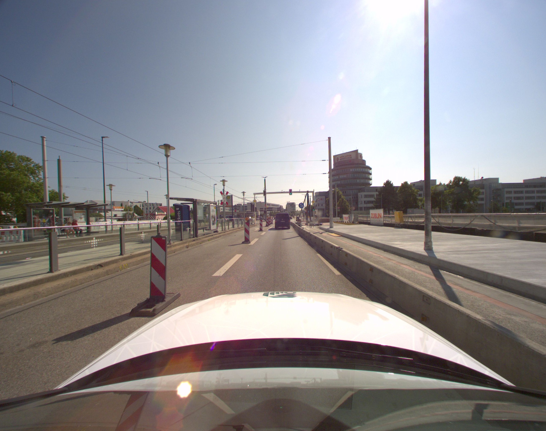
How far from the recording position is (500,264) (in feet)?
17.0

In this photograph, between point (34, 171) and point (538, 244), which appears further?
point (34, 171)

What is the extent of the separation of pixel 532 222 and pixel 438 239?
11.4 ft

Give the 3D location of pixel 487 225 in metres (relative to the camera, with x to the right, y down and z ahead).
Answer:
(10.92, 0.55, 10.61)

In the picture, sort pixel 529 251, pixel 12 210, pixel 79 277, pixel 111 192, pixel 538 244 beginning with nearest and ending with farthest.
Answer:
pixel 79 277 → pixel 529 251 → pixel 538 244 → pixel 111 192 → pixel 12 210

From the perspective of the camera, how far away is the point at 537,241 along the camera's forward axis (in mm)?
7846

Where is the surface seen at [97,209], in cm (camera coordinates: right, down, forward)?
(-1454, -38, 1657)

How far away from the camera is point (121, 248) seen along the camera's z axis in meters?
8.12

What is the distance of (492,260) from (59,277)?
10665 millimetres

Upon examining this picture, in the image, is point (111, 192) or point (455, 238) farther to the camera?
point (111, 192)

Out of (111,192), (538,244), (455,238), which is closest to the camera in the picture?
(538,244)

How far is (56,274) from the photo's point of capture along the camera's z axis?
451 cm

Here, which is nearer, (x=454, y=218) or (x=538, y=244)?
(x=538, y=244)

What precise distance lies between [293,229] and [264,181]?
134 feet

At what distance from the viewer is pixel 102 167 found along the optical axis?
26407 mm

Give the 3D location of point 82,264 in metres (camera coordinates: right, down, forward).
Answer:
(-5.14, 1.31, 5.41)

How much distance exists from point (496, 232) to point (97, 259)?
54.9 feet

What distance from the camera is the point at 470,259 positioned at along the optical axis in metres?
5.80

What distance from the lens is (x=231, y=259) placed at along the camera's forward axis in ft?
23.7

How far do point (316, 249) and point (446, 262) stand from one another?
4529 mm

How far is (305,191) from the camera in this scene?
122ft

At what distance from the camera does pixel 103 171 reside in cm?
2645

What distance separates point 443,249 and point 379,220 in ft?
52.1
